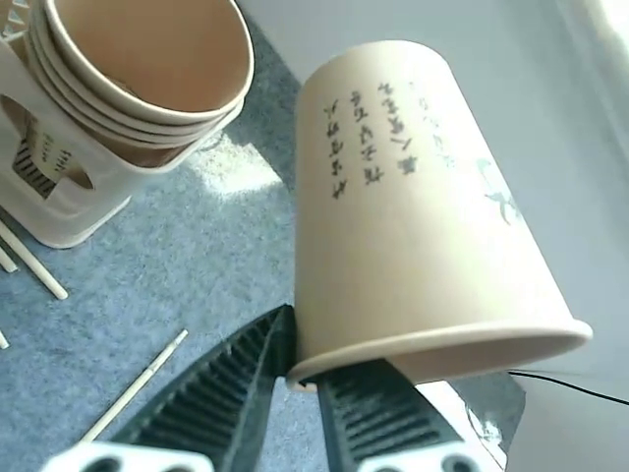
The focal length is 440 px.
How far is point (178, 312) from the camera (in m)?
0.327
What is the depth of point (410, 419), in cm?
8.6
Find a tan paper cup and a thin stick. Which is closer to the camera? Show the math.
Tan paper cup: pixel (167, 61), depth ≈ 20.4 cm
Thin stick: pixel (167, 353), depth ≈ 31.2 cm
Comparison: 20.4 < 31.2
Answer: tan paper cup
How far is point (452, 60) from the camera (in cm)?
38.1
